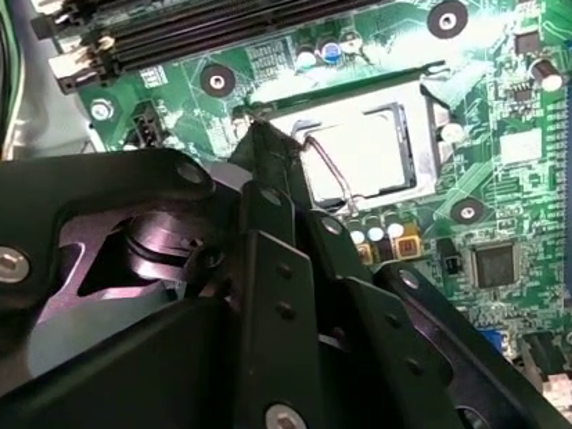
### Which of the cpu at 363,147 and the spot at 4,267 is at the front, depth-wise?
The spot at 4,267.

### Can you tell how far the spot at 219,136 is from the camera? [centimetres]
20 centimetres.

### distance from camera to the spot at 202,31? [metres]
0.17 metres.

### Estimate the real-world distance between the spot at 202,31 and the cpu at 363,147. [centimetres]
7 centimetres.

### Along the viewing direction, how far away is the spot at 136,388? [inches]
3 inches.

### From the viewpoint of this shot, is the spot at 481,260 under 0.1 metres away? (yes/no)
No.

